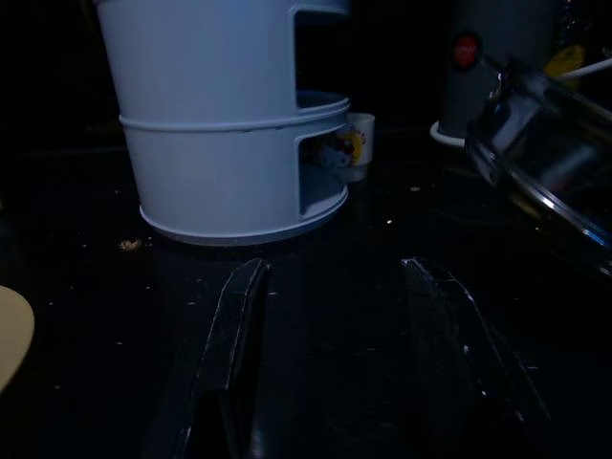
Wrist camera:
closer one (the surface at (444,218), the small printed cup located at (349,143)) ... The surface at (444,218)
deeper object, the surface at (232,154) vs the surface at (316,167) ... The surface at (316,167)
the surface at (320,272) distance from viewpoint ... 12 in
camera range to the surface at (195,193) ... 13 in
the surface at (157,208) depth (from camera) ... 14 in
the surface at (203,230) depth from viewpoint ... 14 in
